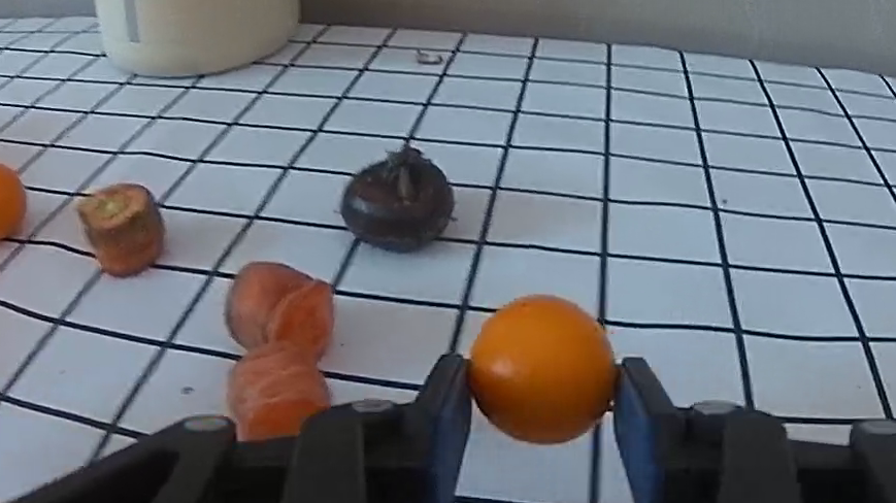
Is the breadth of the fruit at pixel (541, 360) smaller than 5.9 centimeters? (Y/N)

Y

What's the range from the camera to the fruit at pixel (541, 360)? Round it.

roughly 14 centimeters

